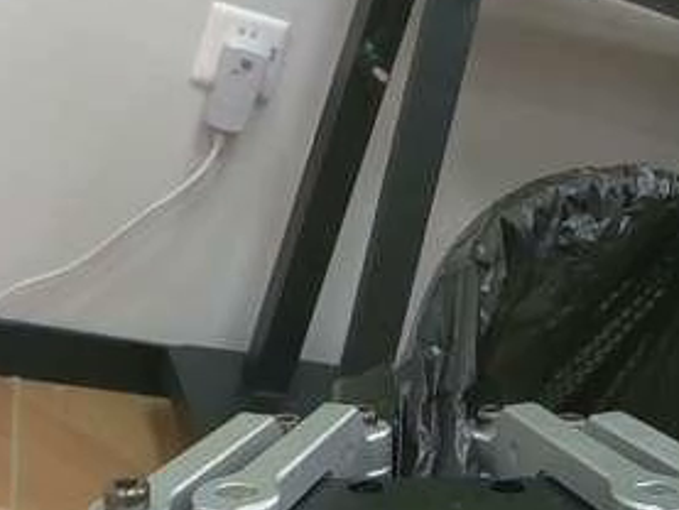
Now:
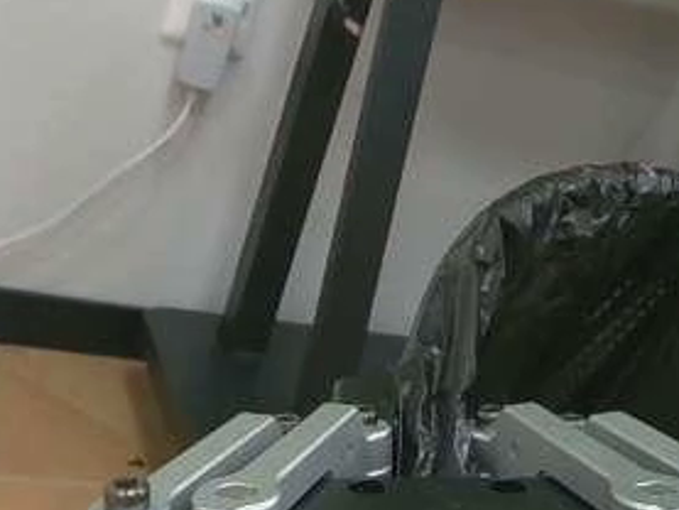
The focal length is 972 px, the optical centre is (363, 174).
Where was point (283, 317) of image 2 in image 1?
[307, 356]
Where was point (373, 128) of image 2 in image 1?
[401, 175]
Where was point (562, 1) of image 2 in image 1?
[582, 48]
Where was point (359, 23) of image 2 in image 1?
[386, 70]
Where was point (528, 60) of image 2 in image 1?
[548, 106]
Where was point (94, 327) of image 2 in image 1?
[119, 364]
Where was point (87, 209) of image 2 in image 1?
[115, 248]
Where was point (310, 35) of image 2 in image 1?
[337, 81]
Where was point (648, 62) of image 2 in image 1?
[666, 109]
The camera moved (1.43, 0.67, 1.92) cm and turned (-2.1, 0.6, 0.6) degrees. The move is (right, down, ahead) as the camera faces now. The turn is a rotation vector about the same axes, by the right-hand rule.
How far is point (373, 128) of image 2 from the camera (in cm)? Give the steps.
In image 1: (401, 175)
Lens distortion: small
Without the rotation = (401, 175) rotated by (2.1, -0.6, -0.6) degrees = (391, 139)
Disparity in x = 391 − 373 = 18 px
Pixels from centre = 391 − 363 = 28 px
Depth = (focal length × move right − pixels from centre × move ahead) ÷ disparity = (972 × 1.43 − 28 × 1.92) ÷ 18 = (1389.96 − 53.76) ÷ 18 = 1336.2 ÷ 18 = 74.2 cm
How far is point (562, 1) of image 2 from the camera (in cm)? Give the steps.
In image 1: (582, 48)
Lens distortion: small
Without the rotation = (582, 48) rotated by (2.1, -0.6, -0.6) degrees = (571, 10)
Disparity in x = 571 − 562 = 9 px, too small to triangulate
Estimated depth ≈ 109.4 cm
